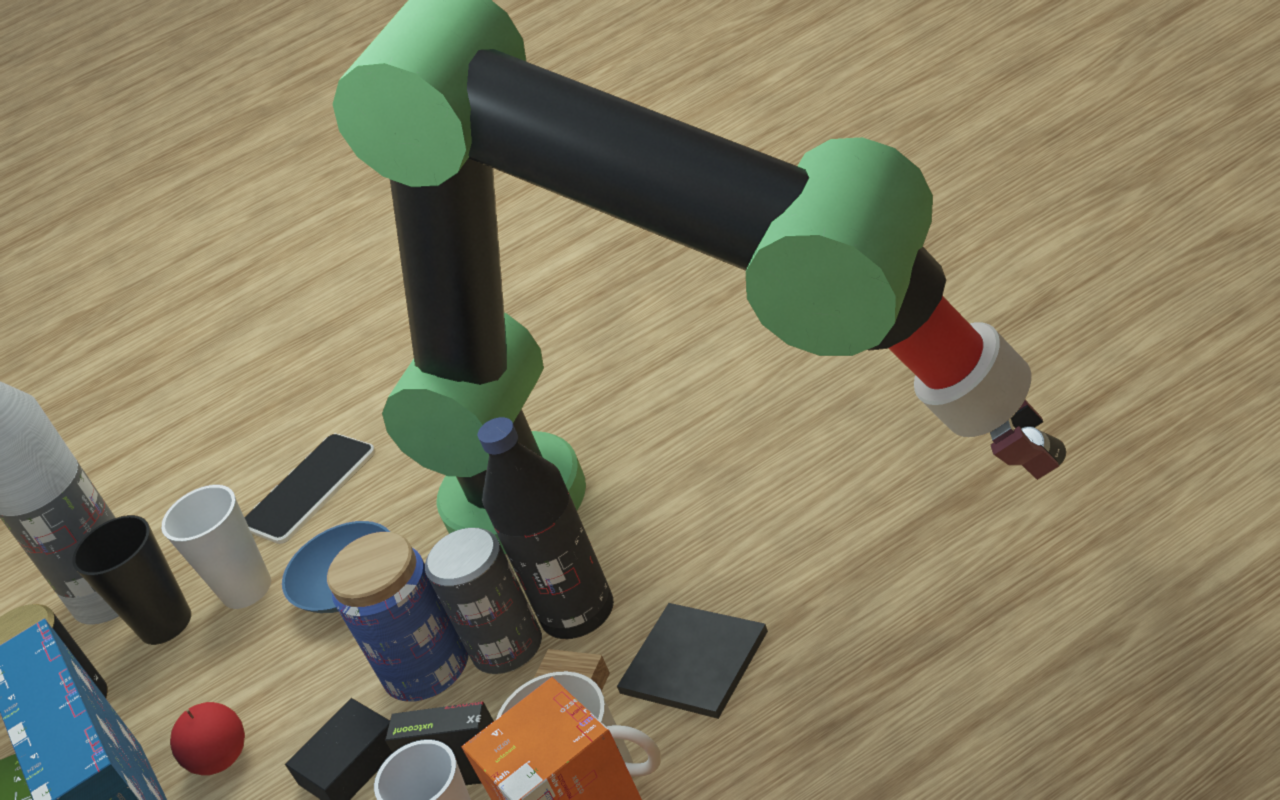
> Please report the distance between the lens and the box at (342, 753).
1.33 meters
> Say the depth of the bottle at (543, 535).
1.32 meters
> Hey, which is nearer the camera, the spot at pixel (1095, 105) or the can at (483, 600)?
the can at (483, 600)
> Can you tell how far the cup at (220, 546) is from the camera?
1.50 meters
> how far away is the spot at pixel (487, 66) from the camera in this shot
1.19 meters
